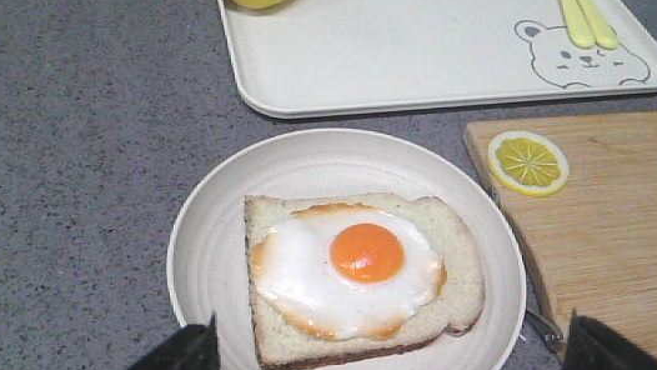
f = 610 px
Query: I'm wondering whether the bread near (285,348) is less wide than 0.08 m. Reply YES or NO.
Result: NO
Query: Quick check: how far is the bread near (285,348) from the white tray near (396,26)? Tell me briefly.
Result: Best guess: 0.318 m.
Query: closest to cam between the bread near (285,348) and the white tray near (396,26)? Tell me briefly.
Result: Closer: the bread
